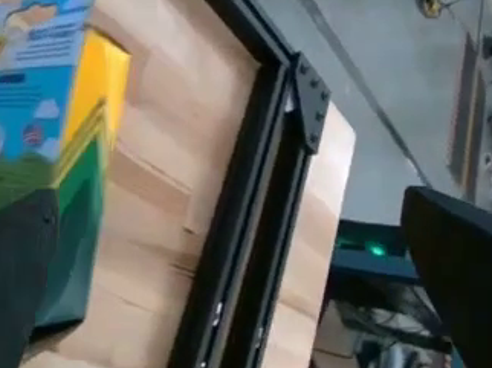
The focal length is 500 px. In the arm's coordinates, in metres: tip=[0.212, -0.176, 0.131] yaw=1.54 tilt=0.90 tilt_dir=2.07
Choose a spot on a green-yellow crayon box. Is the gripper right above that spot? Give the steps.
Green-yellow crayon box: pixel (20, 138)
Where the gripper would land: (65, 189)
Gap right in the picture ≈ -0.005 m
Gap up in the picture ≈ 0.016 m
Picture right, in the arm's axes = (cos(yaw), sin(yaw)) = (cos(1.54), sin(1.54)) = (0.031, 1.000)
Picture up, in the arm's axes = (-sin(yaw), cos(yaw)) = (-1.000, 0.031)
Move = gap right · picture right + gap up · picture up = -0.005 · (0.031, 1.000) + 0.016 · (-1.000, 0.031) = (-0.016, -0.005) m
Goal = tip + move = (0.212, -0.176) + (-0.016, -0.005) = (0.196, -0.181) m
Distance to move = √((-0.016)² + (-0.005)²) = 0.017 m
Lined up (within 0.02 m)? 0.017 < 0.02, so yes
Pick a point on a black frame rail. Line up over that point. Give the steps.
Black frame rail: pixel (228, 229)
Where the gripper would land: (65, 189)
Gap right in the picture ≈ 0.169 m
Gap up in the picture ≈ -0.040 m
Picture right, in the arm's axes = (cos(yaw), sin(yaw)) = (cos(1.54), sin(1.54)) = (0.031, 1.000)
Picture up, in the arm's axes = (-sin(yaw), cos(yaw)) = (-1.000, 0.031)
Move = gap right · picture right + gap up · picture up = 0.169 · (0.031, 1.000) + (-0.040) · (-1.000, 0.031) = (0.045, 0.168) m
Goal = tip + move = (0.212, -0.176) + (0.045, 0.168) = (0.257, -0.008) m
Distance to move = √(0.045² + 0.168²) = 0.174 m
Lined up before moving (within 0.02 m)? 0.174 ≥ 0.02, so no
